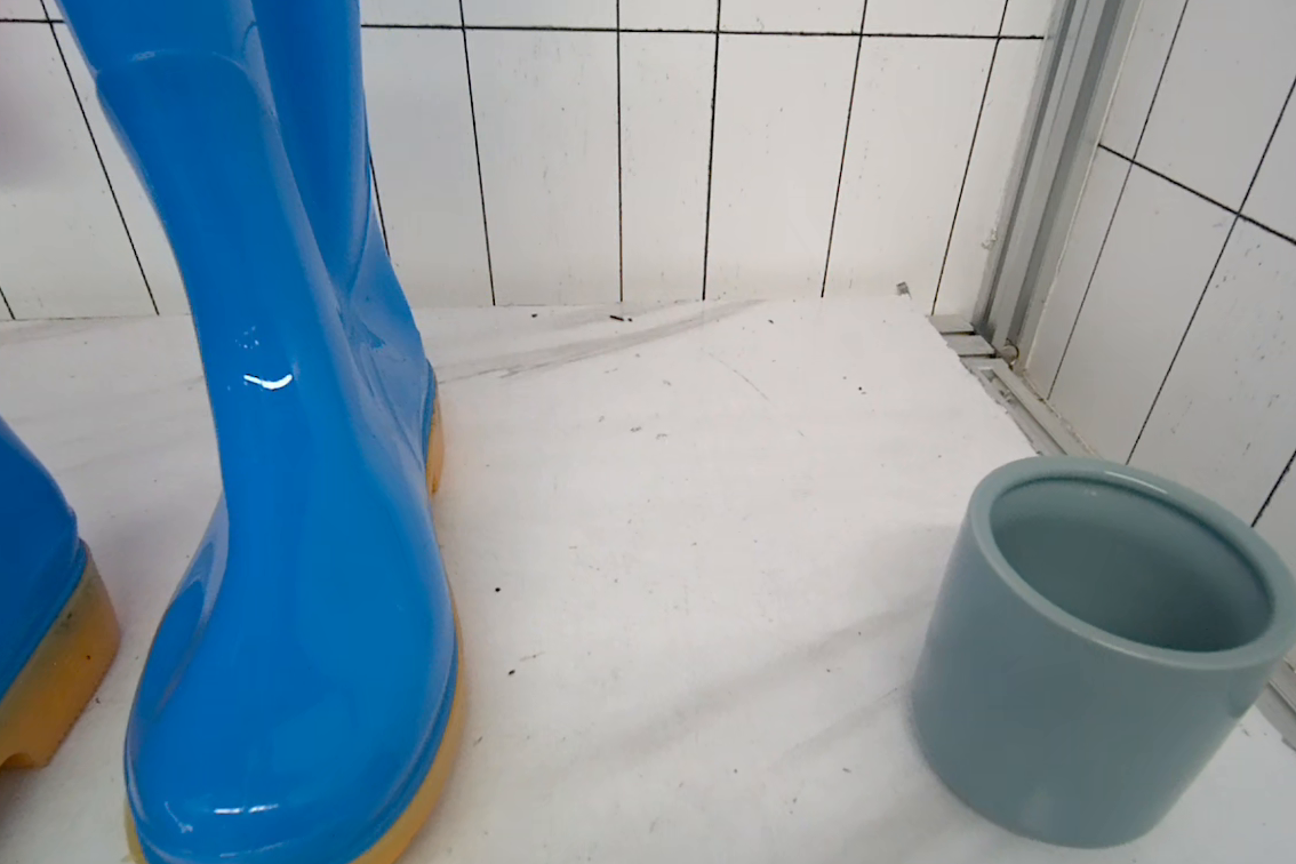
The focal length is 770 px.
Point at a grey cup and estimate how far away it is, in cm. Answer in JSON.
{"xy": [1121, 653], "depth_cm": 16.8}
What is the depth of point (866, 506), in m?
0.33
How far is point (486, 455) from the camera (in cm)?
34.8
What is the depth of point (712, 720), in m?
0.24
